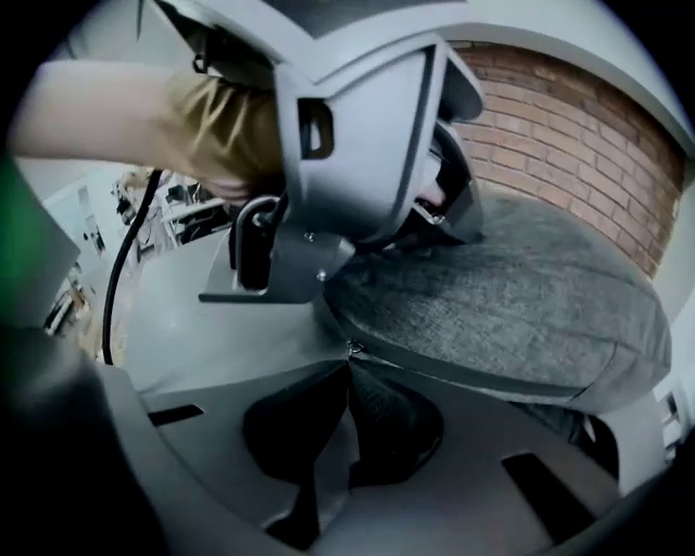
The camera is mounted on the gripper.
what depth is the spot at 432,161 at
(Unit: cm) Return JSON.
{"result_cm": 5.8}
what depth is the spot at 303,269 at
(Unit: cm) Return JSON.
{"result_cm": 8.1}
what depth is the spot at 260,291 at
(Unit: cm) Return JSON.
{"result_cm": 8.3}
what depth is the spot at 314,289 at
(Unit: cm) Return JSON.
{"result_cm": 9.1}
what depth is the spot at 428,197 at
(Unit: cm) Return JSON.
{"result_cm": 7.6}
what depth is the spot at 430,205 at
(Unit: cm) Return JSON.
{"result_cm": 8.1}
